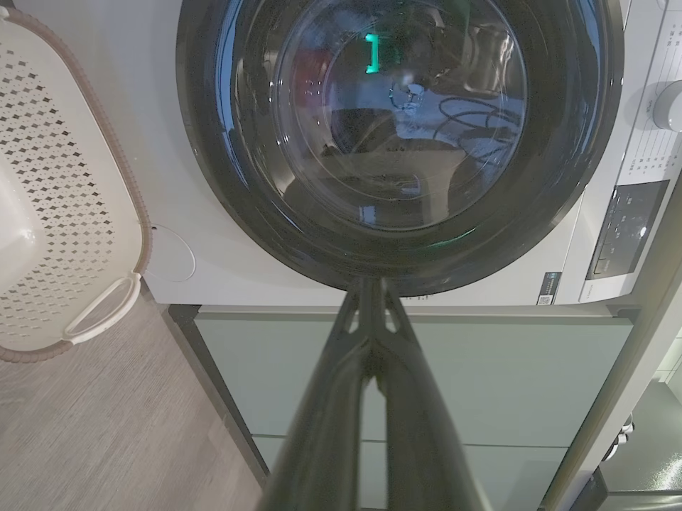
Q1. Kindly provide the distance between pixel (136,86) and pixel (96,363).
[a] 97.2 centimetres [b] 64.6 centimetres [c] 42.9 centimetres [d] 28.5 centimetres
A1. c

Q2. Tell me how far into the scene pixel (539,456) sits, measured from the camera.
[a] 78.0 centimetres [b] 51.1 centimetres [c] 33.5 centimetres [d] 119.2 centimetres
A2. a

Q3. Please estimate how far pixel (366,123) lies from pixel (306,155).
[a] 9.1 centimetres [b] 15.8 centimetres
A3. a

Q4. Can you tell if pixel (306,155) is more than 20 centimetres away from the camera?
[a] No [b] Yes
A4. b

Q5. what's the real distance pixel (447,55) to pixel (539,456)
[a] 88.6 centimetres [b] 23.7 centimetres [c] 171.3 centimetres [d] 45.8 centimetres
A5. a

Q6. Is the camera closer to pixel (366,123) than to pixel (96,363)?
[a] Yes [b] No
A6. a

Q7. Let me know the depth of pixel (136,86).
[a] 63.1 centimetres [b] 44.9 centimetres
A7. b

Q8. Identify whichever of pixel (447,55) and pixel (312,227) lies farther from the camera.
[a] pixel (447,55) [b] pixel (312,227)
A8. b

